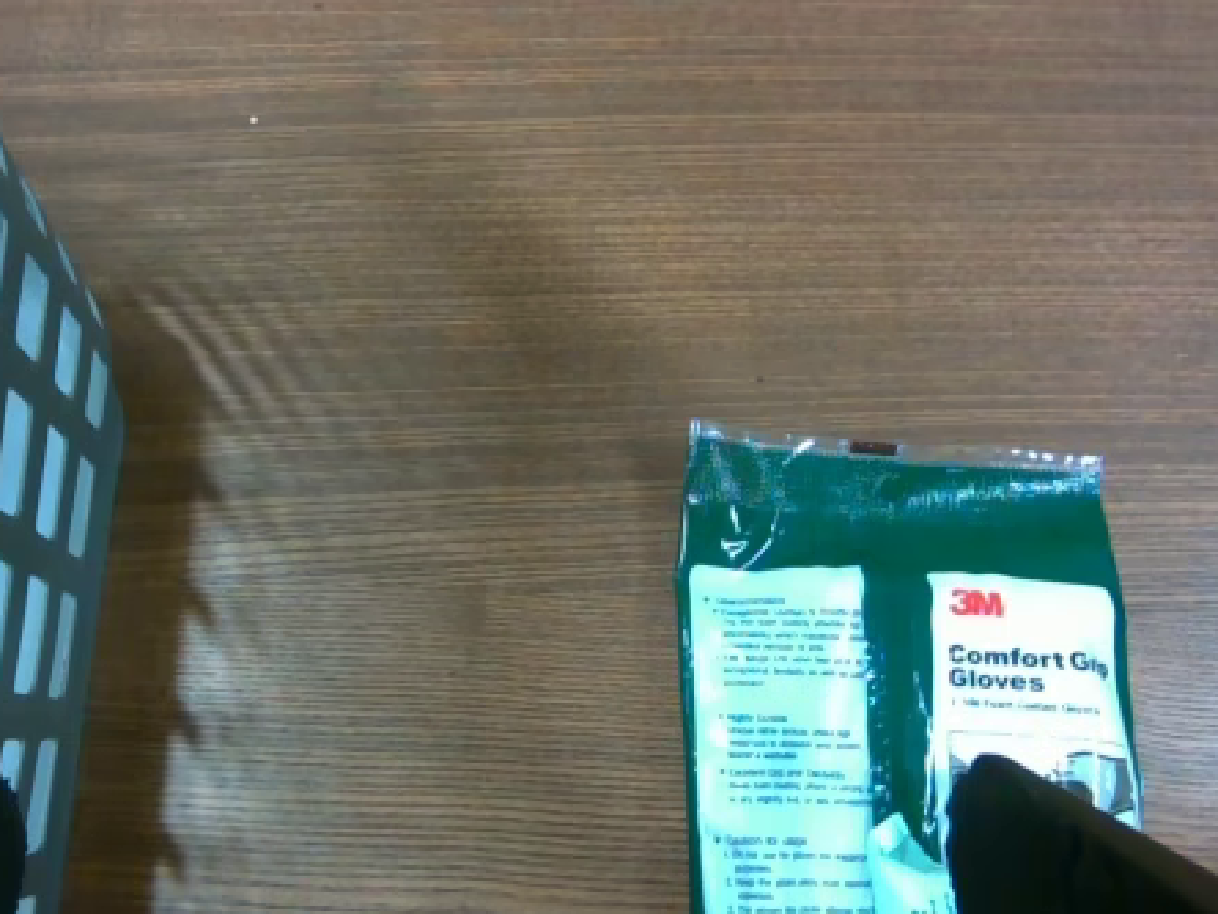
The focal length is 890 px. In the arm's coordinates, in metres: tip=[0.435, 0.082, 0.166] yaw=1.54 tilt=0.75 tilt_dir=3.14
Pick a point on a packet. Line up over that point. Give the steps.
Packet: at (898, 577)
Going straight down, the gripper lands at: (494, 780)
Offset right in the image ≈ 0.122 m
Offset up in the image ≈ 0.061 m
Image right, in the arm's axes = (cos(yaw), sin(yaw)) = (cos(1.54), sin(1.54)) = (0.031, 1.000)
Image up, in the arm's axes = (-sin(yaw), cos(yaw)) = (-1.000, 0.031)
Move = offset right · image right + offset up · image up = 0.122 · (0.031, 1.000) + 0.061 · (-1.000, 0.031) = (-0.057, 0.124) m
Goal = tip + move = (0.435, 0.082) + (-0.057, 0.124) = (0.378, 0.206) m
Distance to move = √((-0.057)² + 0.124²) = 0.136 m
Lined up before the move (within 0.02 m)? 0.136 ≥ 0.02, so no
